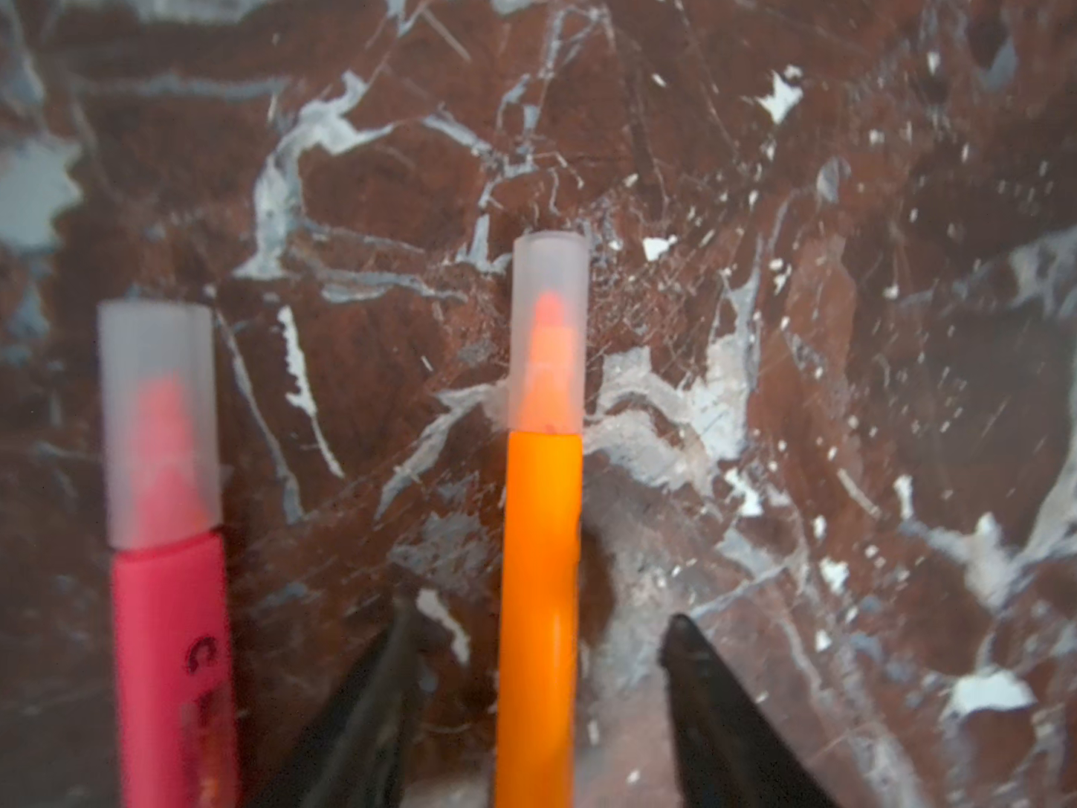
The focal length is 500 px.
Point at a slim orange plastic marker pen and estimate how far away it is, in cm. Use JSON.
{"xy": [549, 255], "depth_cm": 9.9}
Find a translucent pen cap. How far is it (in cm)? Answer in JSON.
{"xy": [157, 348], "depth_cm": 8.1}
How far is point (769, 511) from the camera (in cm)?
12.0
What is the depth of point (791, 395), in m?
0.122
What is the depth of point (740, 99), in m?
0.121
